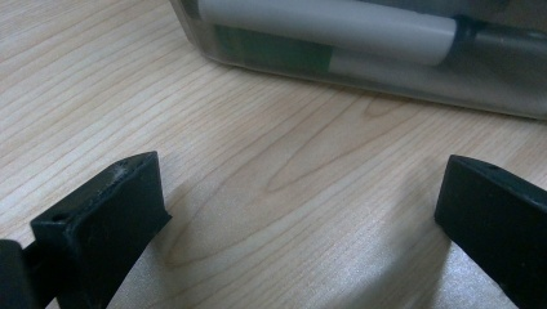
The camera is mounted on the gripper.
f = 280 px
From the bin wall at [388, 90] to point [462, 57] it is 27 millimetres.
Of point [136, 240] and the bin wall at [388, 90], the one with the larger depth is the bin wall at [388, 90].
Of point [59, 53] and point [462, 57], the camera is closer to point [462, 57].
Measured from the camera, point [328, 74] is 110 millimetres away.
The photo places point [149, 264] at a depth of 92 millimetres.
Straight-line distance, point [149, 264] to point [328, 74]: 95 millimetres.
The z-distance from the camera to point [48, 146] is 108 millimetres.
Seen from the camera, point [254, 238] lies at a depth of 96 millimetres.
